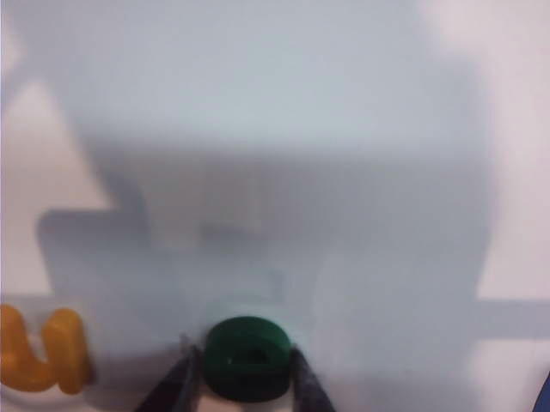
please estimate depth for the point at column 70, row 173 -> Approximately 0.079 m
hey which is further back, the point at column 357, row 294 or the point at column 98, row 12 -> The point at column 357, row 294
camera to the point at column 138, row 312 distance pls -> Approximately 0.094 m
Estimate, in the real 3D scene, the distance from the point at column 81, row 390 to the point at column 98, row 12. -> Approximately 0.089 m
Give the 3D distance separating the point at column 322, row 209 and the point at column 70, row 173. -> Approximately 0.052 m
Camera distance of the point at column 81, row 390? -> Approximately 0.099 m
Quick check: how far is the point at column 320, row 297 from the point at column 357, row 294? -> Approximately 0.009 m
